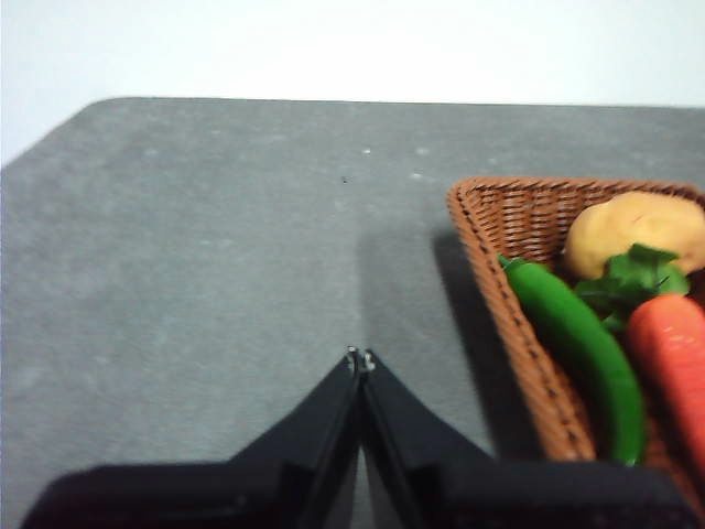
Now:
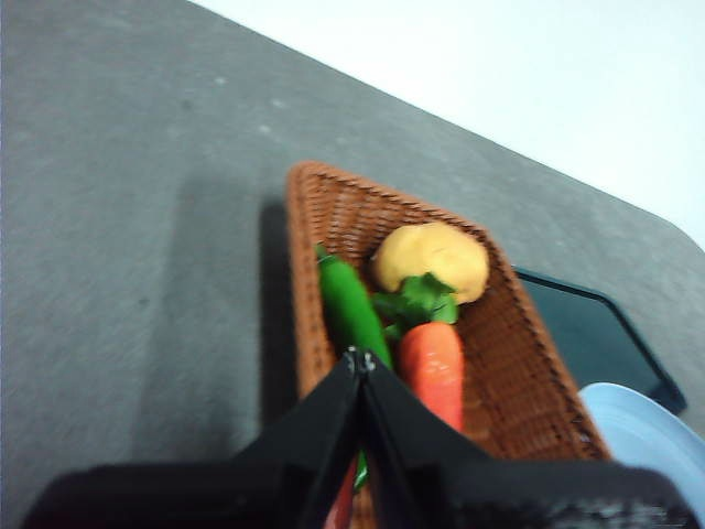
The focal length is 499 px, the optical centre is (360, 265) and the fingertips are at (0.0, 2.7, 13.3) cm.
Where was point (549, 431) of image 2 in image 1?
out of view
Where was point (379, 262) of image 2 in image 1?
[571, 253]
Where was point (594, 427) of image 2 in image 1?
out of view
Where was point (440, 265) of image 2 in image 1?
[645, 233]
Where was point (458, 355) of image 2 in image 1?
[703, 324]
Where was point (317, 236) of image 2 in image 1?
[496, 248]
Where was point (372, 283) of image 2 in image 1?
[572, 277]
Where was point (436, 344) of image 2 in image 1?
[671, 318]
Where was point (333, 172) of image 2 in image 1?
[490, 182]
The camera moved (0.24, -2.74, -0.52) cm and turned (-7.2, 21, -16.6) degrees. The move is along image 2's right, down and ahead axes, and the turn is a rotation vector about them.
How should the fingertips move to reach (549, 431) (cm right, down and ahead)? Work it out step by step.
Same point in image 1: out of view, so can't triangulate
Depth by eye ≈ 31.4 cm
Right of the camera = (x − centre x) × depth / focal length = (549 − 360) × 31.4 / 499 = 11.9 cm
Down from the camera = (y − centre y) × depth / focal length = (431 − 265) × 31.4 / 499 = 10.4 cm
Offset = (right, down, depth) − fingertips = (11.9, 10.4, 31.4) − (0.0, 2.7, 13.3) = (11.9, 7.7, 18.1) cm
Would closing now pinch that exact spot? no
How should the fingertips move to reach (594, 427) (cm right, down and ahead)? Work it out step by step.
Same point in image 1: out of view, so can't triangulate
Depth by eye ≈ 30.4 cm
Right of the camera ≈ 14.1 cm
Down from the camera ≈ 9.8 cm
Offset = (right, down, depth) − fingertips = (14.1, 9.8, 30.4) − (0.0, 2.7, 13.3) = (14.1, 7.1, 17.1) cm
Would closing now pinch that exact spot? no
